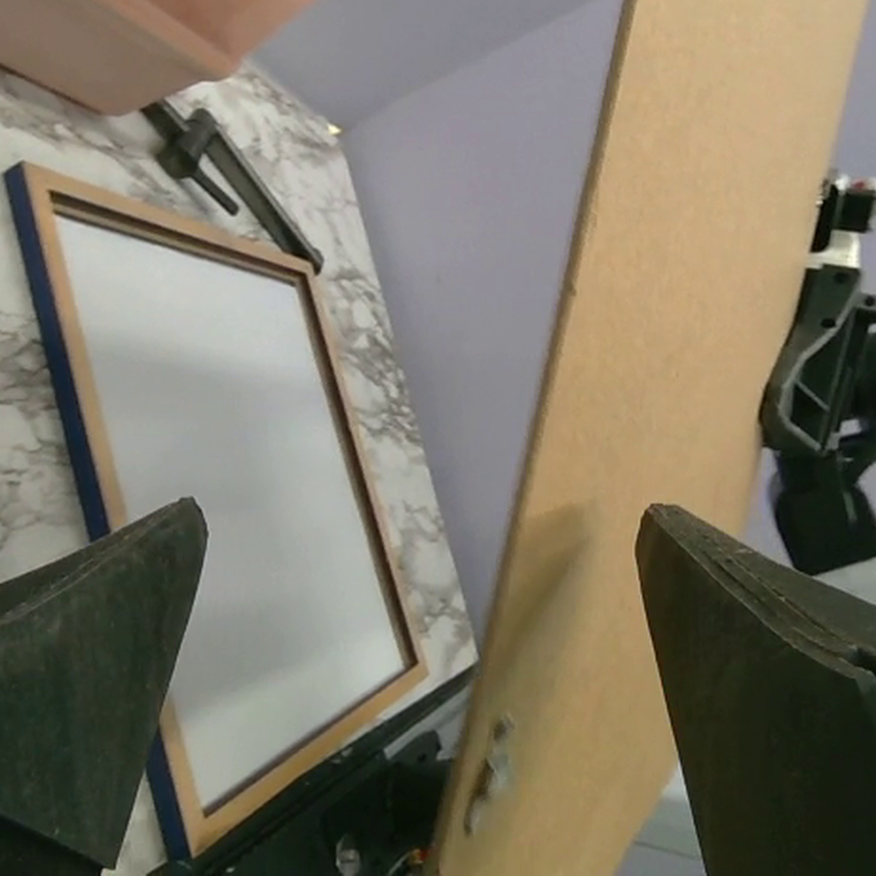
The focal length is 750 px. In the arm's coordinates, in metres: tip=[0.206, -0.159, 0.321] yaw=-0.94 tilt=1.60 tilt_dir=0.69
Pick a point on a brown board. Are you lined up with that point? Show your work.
Brown board: pixel (736, 54)
Where the gripper would land if it went straight down: (423, 522)
Gap right in the image ≈ -0.010 m (as if seen from straight overhead; perspective puts the point's pixel right of the landing spot)
Gap up in the image ≈ 0.103 m
Image right, in the arm's axes = (cos(yaw), sin(yaw)) = (cos(-0.94), sin(-0.94)) = (0.590, -0.808)
Image up, in the arm's axes = (-sin(yaw), cos(yaw)) = (0.808, 0.590)
Move = gap right · image right + gap up · image up = -0.010 · (0.590, -0.808) + 0.103 · (0.808, 0.590) = (0.077, 0.069) m
Target = tip + move = (0.206, -0.159) + (0.077, 0.069) = (0.283, -0.090) m
Length of the move = √(0.077² + 0.069²) = 0.103 m
Lined up (within 0.02 m)? 0.103 ≥ 0.02, so no
